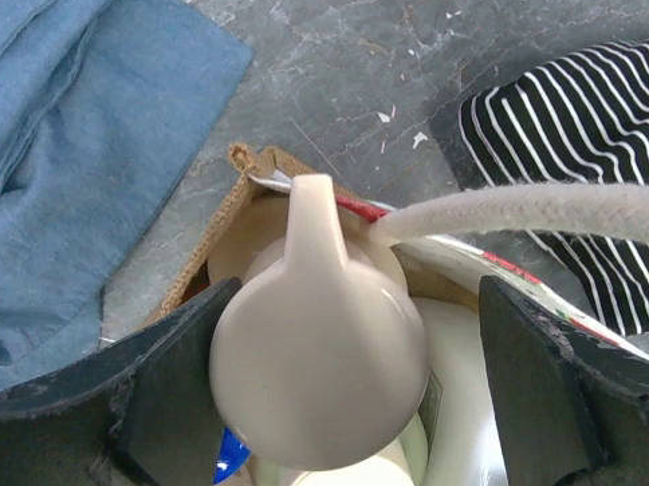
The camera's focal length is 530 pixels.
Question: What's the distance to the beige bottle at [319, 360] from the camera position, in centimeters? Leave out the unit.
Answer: 11.4

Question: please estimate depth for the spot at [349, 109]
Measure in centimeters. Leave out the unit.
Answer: 30.8

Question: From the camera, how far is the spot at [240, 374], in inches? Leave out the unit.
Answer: 4.5

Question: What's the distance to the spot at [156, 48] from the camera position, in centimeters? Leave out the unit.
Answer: 29.2

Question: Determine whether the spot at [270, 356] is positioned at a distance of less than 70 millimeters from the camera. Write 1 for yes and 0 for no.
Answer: 0

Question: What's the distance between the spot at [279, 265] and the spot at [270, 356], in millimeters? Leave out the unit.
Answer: 19

